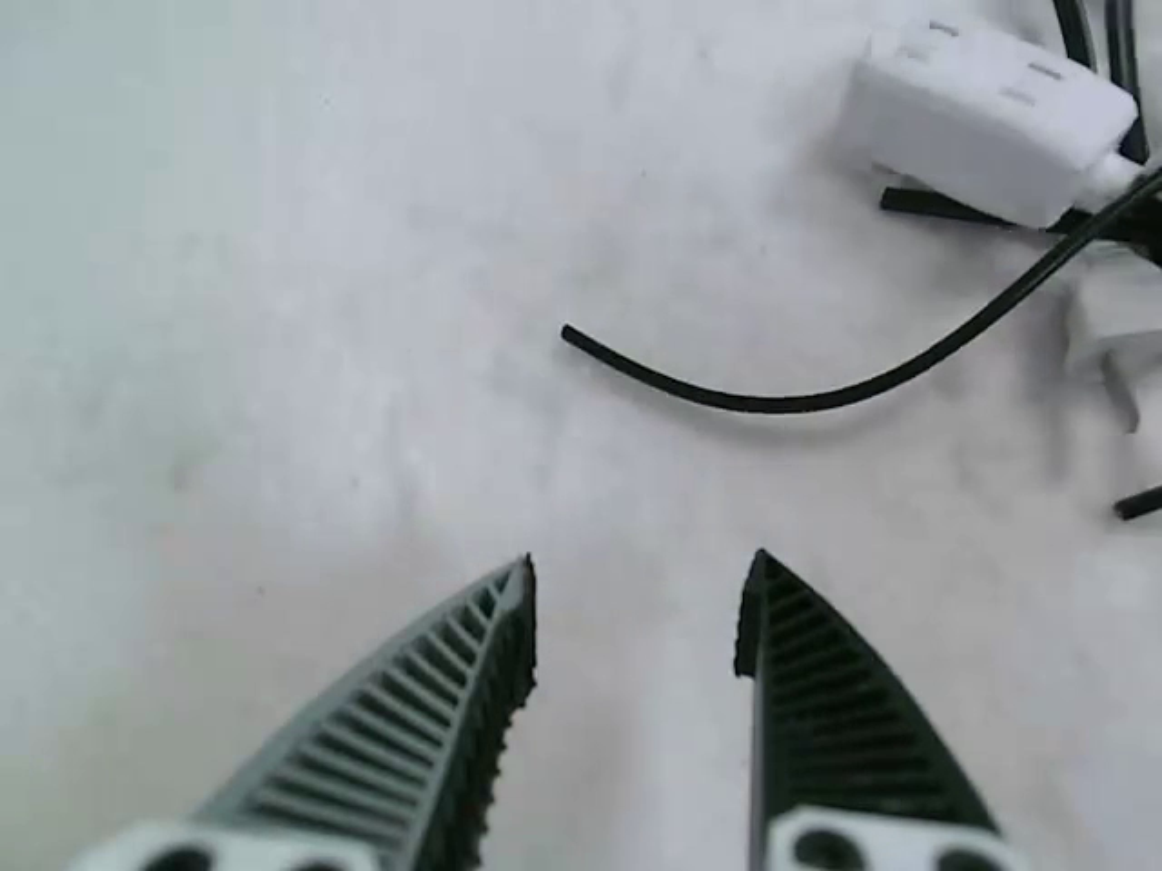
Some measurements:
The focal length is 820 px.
how big is the white plug at (x=963, y=107) lengthwise
Approximately 57 mm
